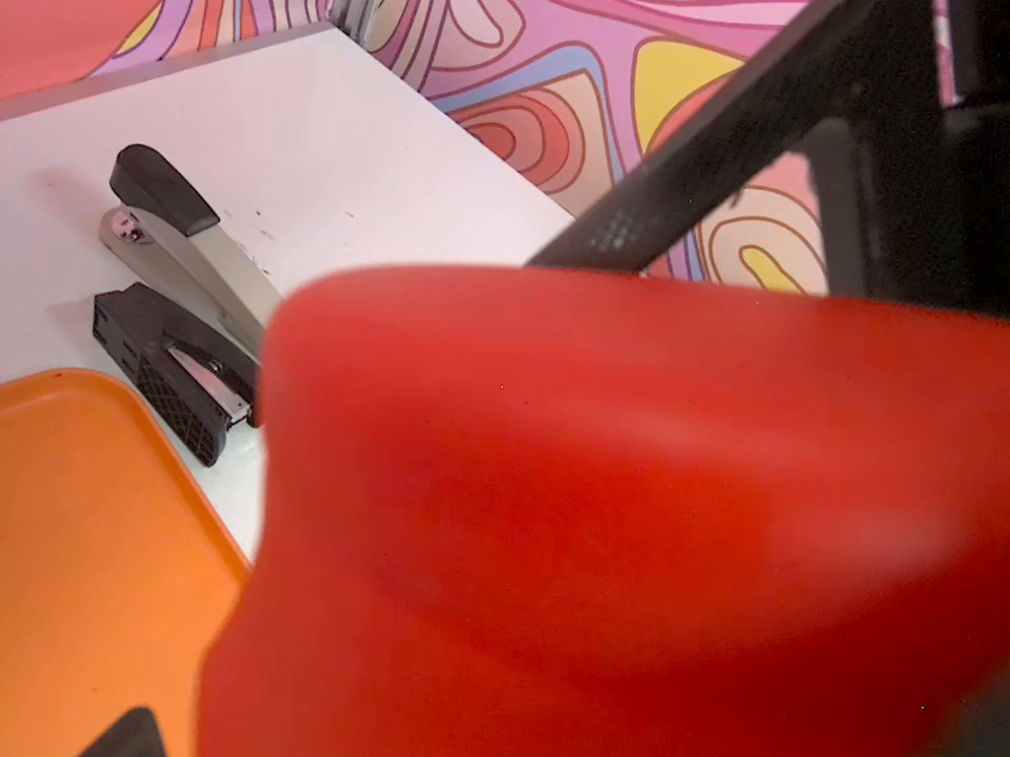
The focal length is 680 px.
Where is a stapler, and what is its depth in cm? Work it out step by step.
Position in the image: (183, 325)
Edges: (109, 355), (240, 247)
Size in pixels = √((240 − 109)² + (355 − 247)²) = 170 px
True size ≈ 9.1 cm
Depth = focal length × true size ÷ size in pixels = 680 × 9.1 ÷ 170 = 36.4 cm
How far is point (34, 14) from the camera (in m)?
0.473
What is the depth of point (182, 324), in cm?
38.1
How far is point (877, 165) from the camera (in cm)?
9.1
